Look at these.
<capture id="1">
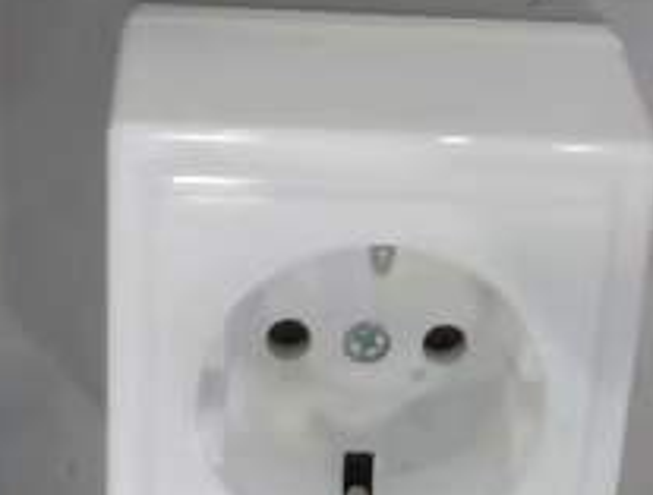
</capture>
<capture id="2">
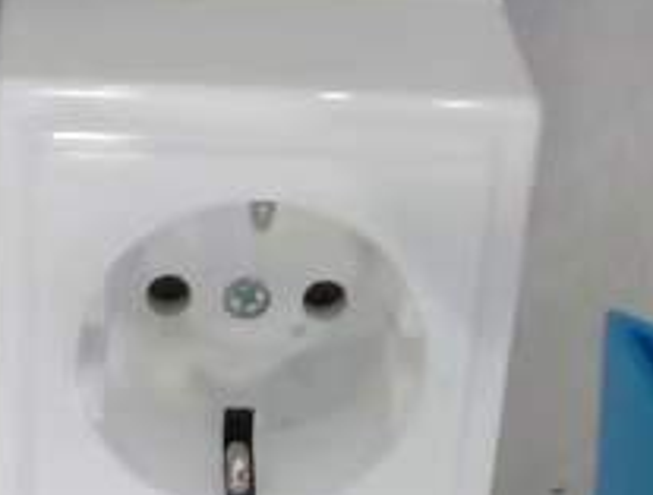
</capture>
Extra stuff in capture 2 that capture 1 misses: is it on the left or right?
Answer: Right
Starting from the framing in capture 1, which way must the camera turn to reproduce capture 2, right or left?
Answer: Right
